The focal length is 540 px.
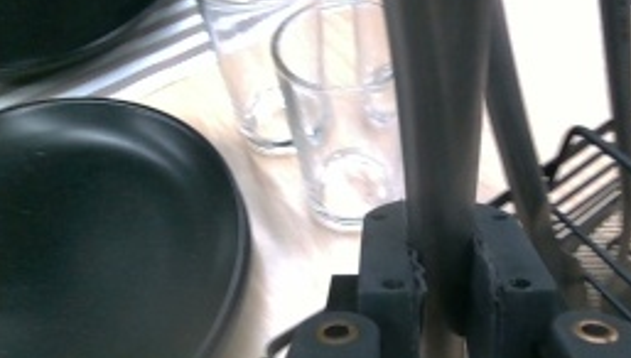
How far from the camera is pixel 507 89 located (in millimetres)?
127

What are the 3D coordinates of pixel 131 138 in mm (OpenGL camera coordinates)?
(-103, 22, -324)

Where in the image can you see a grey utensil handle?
(428, 69)

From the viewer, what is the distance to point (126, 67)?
1.335 ft

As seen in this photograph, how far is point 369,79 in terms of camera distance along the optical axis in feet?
0.912

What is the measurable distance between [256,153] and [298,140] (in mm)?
94

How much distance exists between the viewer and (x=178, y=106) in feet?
1.239

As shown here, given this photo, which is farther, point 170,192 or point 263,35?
point 170,192

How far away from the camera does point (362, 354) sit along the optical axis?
0.213 feet

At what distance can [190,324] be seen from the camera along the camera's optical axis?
24.6cm

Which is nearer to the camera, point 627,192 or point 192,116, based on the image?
point 627,192

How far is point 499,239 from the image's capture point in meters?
0.086

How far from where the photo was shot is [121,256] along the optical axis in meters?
0.289

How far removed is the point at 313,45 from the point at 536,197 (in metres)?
0.151

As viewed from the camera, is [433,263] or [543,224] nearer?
[433,263]

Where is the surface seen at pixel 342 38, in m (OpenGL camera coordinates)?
(0.014, 0.069, -0.266)

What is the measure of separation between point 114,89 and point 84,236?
13.2 cm
